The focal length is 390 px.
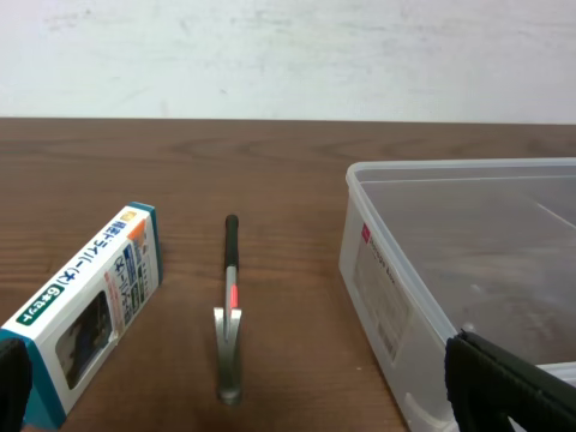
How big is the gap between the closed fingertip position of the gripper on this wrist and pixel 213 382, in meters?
0.185

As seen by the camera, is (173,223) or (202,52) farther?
(202,52)

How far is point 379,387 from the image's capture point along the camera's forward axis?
27.1 cm

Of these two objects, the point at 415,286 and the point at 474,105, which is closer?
the point at 415,286

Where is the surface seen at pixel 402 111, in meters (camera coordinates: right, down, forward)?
(0.179, -0.166, 0.635)

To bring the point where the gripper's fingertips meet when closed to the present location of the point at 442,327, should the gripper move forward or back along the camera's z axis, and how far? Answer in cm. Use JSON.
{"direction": "forward", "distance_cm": 10.0}

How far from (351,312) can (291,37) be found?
396 mm

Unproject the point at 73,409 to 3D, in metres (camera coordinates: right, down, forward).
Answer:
(-0.134, 0.121, 0.230)

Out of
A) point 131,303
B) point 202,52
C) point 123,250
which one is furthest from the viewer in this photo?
point 202,52

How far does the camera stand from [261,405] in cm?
25.0

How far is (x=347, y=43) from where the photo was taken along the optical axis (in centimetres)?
55.9

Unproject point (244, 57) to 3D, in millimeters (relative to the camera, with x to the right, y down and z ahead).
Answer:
(-63, -225, 547)

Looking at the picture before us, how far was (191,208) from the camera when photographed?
1.349 feet

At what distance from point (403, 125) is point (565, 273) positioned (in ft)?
1.086

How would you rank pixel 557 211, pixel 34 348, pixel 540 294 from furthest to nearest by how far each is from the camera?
pixel 557 211 > pixel 540 294 > pixel 34 348

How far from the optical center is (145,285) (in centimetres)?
29.2

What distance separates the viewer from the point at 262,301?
12.57 inches

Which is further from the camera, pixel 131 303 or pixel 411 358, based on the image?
pixel 131 303

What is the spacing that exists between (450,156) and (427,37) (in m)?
0.173

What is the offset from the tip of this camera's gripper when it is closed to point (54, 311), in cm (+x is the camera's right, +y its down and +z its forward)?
(-11.3, 1.6, 9.8)

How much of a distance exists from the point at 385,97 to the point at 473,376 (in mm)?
586

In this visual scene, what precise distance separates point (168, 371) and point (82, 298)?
84 millimetres

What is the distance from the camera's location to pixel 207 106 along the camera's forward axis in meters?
0.583

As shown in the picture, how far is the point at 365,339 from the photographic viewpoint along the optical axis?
301mm

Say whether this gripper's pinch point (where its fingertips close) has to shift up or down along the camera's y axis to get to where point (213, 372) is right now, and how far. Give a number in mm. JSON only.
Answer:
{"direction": "down", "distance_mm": 73}

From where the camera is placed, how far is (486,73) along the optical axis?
619 mm

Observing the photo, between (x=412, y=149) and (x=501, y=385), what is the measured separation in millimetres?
527
